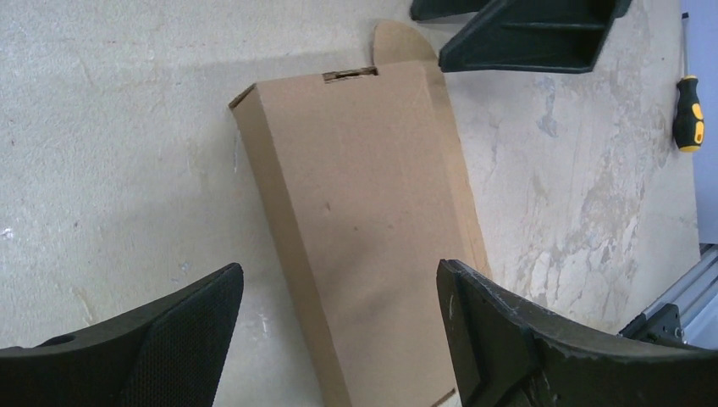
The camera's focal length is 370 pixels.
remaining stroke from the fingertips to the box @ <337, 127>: 54mm
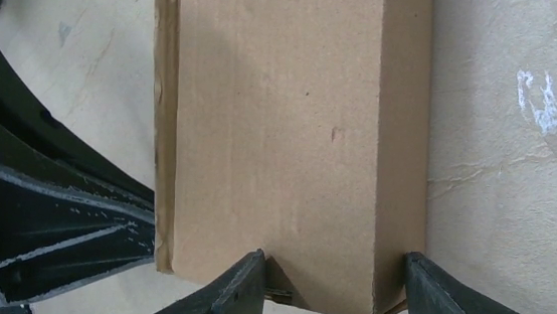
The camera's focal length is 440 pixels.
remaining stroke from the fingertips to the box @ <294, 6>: 56mm
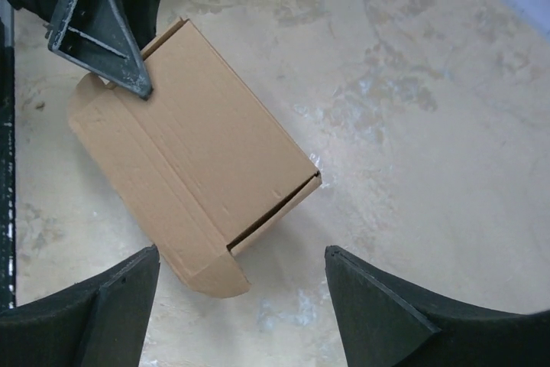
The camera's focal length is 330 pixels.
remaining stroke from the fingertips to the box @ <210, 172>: 109mm
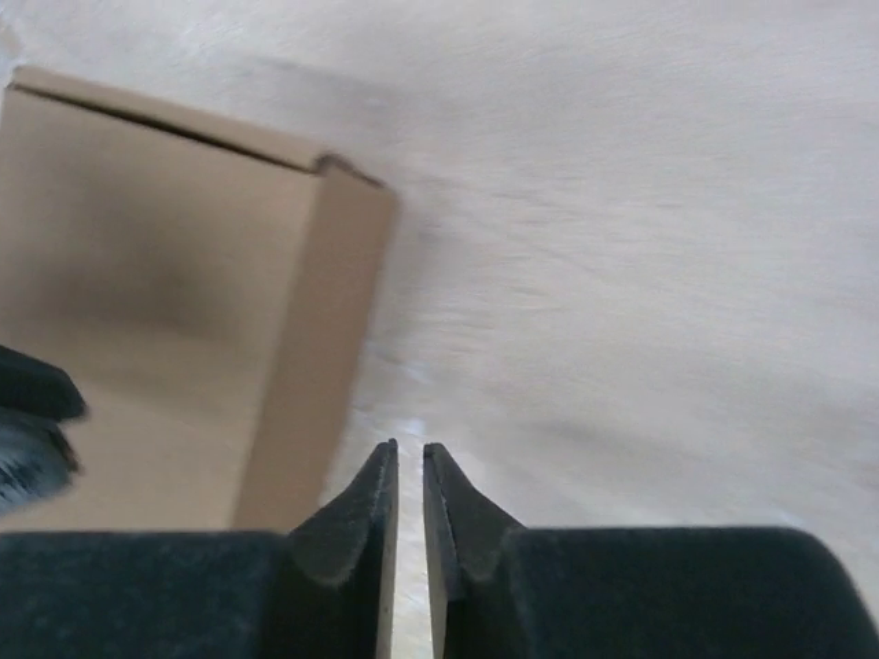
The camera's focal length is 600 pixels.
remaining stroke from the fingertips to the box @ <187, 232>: 31mm
